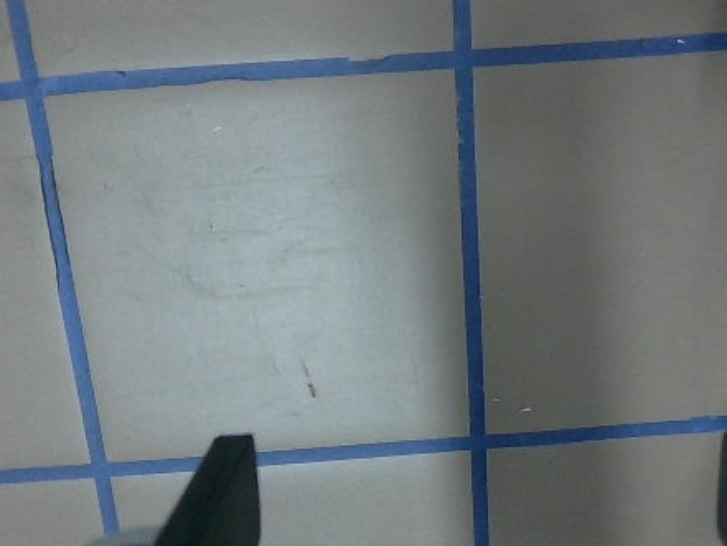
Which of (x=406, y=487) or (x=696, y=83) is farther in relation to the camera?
(x=406, y=487)

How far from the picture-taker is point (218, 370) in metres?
0.482

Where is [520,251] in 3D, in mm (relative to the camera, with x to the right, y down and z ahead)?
(93, -13, 453)

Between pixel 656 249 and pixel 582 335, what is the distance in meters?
0.069

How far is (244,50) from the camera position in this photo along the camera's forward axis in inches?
16.90

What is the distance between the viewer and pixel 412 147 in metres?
0.439

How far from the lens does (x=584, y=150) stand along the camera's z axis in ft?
1.427

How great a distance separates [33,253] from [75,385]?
0.084 metres

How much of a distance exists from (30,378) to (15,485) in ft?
0.247

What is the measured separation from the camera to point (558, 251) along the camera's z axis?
45.2cm

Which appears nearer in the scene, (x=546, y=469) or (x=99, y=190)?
(x=99, y=190)

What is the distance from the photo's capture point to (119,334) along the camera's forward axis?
0.478 metres

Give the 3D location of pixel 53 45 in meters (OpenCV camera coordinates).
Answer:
(-0.168, -0.124, 0.434)

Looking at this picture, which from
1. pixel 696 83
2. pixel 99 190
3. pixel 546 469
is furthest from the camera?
pixel 546 469

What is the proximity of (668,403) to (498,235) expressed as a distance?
15.7cm

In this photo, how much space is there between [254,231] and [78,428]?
0.555ft

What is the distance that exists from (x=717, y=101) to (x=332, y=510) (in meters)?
0.346

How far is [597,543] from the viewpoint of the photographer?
505 mm

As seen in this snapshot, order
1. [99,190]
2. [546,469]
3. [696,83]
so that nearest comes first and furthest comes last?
[696,83]
[99,190]
[546,469]

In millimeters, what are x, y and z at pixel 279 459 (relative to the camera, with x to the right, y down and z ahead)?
(-53, 118, 498)

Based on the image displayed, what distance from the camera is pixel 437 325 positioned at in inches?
18.44

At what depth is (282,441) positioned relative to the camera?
494 millimetres

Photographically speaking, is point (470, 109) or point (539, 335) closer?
point (470, 109)
